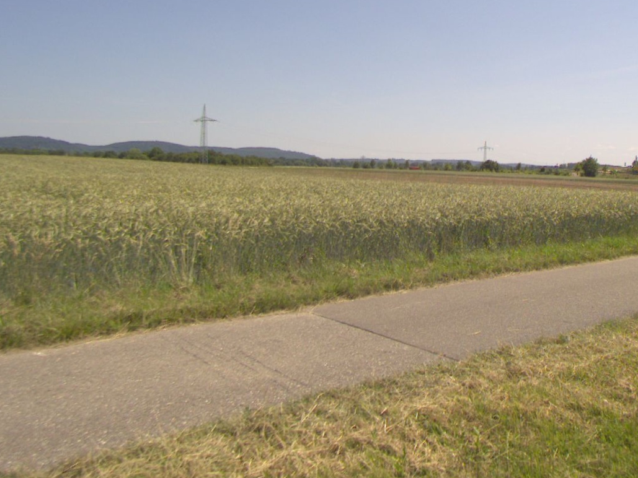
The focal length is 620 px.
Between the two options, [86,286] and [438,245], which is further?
[438,245]

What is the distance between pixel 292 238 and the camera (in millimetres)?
10500

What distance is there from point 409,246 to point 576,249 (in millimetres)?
3393

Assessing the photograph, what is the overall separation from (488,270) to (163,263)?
4989 millimetres

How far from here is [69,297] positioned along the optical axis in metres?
7.59

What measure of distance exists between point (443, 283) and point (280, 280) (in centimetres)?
239

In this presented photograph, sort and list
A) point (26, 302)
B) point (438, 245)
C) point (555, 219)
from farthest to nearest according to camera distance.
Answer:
point (555, 219) > point (438, 245) > point (26, 302)

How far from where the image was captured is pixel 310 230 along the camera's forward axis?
10.5 metres

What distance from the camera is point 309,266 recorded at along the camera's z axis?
9685 millimetres

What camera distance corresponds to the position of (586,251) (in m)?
11.6

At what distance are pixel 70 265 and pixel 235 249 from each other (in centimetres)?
252

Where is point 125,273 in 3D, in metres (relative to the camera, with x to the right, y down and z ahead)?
(-2.47, 0.41, 8.62)

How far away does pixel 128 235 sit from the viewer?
958cm

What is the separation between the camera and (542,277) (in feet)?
31.4

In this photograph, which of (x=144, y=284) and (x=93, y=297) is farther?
(x=144, y=284)

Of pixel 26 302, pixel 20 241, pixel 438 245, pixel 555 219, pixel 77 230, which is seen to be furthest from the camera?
pixel 555 219

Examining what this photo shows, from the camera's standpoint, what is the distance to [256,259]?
9.77m

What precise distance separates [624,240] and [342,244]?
672 centimetres

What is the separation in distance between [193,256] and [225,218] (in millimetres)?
2039

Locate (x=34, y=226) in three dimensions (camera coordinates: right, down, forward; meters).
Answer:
(-3.77, -0.18, 9.02)

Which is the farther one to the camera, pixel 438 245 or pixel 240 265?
pixel 438 245

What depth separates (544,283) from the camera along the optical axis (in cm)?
909

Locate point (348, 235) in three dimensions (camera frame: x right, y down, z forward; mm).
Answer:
(562, -62, 11527)
